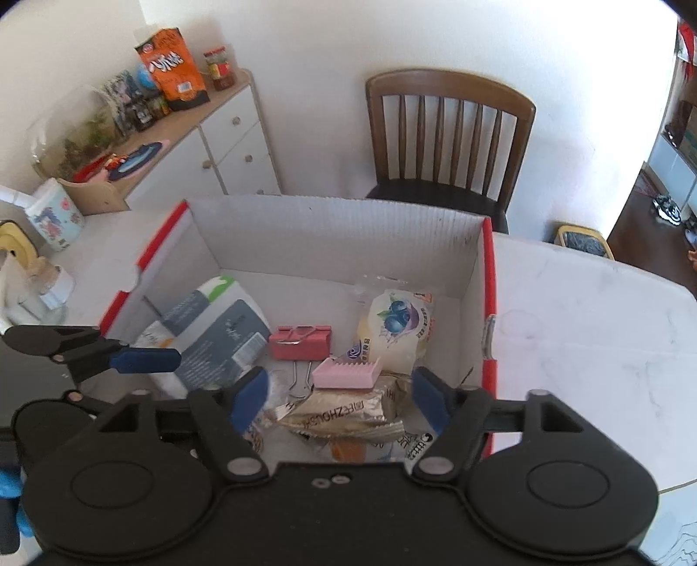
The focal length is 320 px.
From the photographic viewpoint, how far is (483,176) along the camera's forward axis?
2.813 feet

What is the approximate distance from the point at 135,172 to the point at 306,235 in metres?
0.497

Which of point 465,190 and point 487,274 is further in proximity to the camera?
point 465,190

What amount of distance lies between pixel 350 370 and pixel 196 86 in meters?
0.880

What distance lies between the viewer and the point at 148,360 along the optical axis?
0.188m

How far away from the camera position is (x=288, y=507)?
46 mm

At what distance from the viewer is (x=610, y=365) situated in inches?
9.51

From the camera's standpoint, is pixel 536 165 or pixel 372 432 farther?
pixel 536 165

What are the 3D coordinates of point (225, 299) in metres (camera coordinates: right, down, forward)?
(-0.102, 0.002, 0.275)

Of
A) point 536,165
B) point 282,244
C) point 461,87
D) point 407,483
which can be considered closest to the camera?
point 407,483

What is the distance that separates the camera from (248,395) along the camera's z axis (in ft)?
0.350

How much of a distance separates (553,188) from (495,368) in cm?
104.2

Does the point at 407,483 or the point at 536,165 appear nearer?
the point at 407,483

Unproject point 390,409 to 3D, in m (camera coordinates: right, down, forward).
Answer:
(0.032, 0.073, 0.201)

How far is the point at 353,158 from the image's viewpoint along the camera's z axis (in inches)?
40.01

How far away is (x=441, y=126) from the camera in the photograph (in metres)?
0.806

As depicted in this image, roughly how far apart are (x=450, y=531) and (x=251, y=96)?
1.086m

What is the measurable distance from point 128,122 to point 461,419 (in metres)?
1.021

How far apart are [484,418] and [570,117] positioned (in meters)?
1.033

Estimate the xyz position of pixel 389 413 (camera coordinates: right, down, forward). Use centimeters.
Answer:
(3.1, 7.4, 19.7)

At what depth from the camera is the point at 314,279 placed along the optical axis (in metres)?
0.342

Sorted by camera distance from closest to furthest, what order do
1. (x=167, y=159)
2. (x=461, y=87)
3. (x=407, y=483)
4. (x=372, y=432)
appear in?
(x=407, y=483)
(x=372, y=432)
(x=167, y=159)
(x=461, y=87)

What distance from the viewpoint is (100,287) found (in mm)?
390
